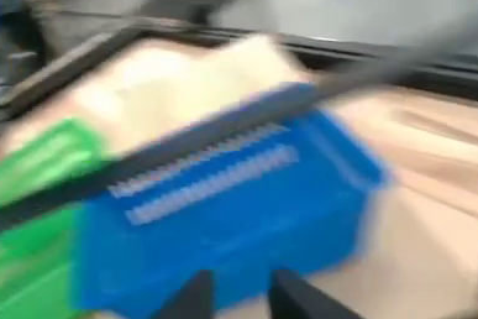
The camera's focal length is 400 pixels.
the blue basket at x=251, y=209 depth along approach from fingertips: 15.1 centimeters
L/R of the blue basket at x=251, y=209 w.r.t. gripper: right
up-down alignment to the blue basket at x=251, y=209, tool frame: down 3.2 centimeters
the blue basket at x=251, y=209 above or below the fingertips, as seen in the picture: above
